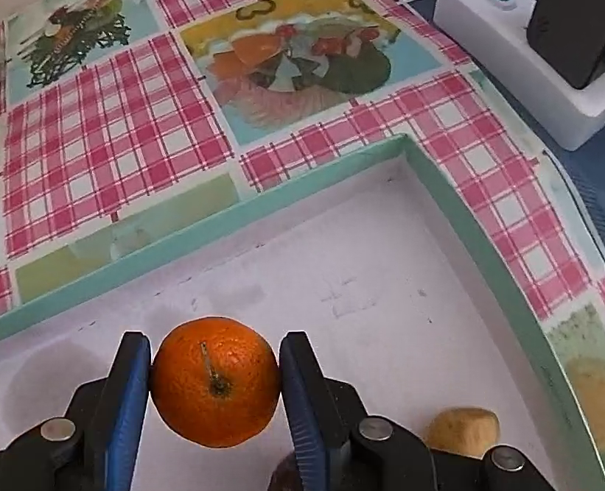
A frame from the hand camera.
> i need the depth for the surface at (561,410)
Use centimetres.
13.6
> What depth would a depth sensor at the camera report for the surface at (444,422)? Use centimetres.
14.2
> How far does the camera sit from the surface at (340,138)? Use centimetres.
20.2
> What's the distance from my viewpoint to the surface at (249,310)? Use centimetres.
17.7
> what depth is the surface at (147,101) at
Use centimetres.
22.4
